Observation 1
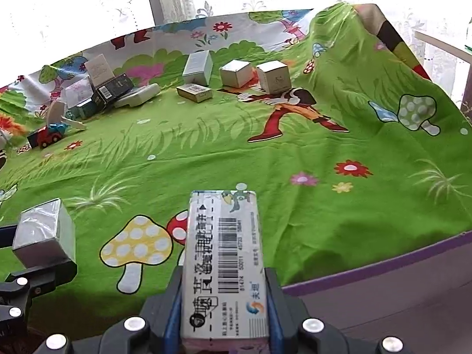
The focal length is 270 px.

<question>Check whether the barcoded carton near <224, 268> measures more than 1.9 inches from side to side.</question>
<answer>no</answer>
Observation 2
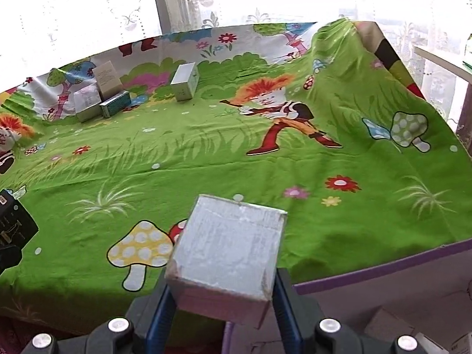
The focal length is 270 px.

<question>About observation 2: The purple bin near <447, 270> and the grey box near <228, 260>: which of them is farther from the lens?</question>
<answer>the purple bin</answer>
